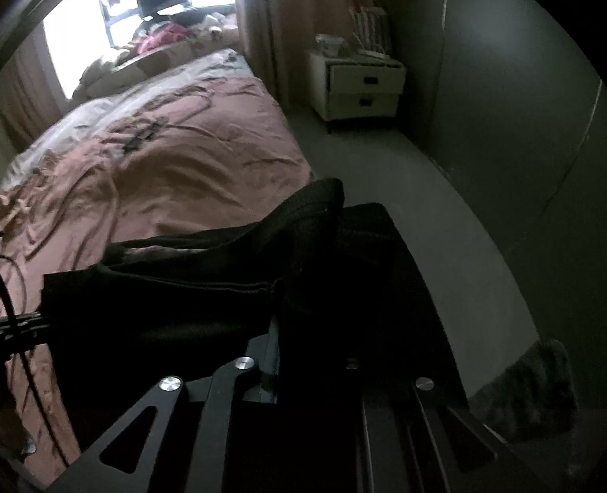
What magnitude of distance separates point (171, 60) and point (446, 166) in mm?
1601

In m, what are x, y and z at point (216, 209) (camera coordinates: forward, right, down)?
(0.366, -0.132, -0.057)

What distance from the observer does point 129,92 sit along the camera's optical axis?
0.91 meters

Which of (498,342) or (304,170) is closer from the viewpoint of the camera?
(304,170)

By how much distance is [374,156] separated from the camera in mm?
1229

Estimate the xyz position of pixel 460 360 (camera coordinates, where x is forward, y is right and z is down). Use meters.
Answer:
(0.651, 0.526, 0.370)

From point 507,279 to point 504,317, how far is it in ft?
0.61

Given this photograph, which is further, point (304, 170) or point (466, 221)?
point (466, 221)

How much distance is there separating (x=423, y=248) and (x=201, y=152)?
835 mm

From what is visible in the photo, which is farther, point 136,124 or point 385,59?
point 385,59

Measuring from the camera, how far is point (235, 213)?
1.181ft

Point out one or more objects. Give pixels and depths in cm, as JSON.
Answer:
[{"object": "white two-drawer nightstand", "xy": [357, 88], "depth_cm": 110.3}]

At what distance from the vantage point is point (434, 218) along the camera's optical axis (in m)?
1.00

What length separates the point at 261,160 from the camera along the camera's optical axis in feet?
1.45

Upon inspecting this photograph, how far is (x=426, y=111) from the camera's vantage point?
1.10 meters

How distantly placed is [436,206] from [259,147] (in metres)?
0.90

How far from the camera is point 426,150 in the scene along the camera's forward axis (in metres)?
1.23

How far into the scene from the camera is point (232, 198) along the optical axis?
0.38 meters
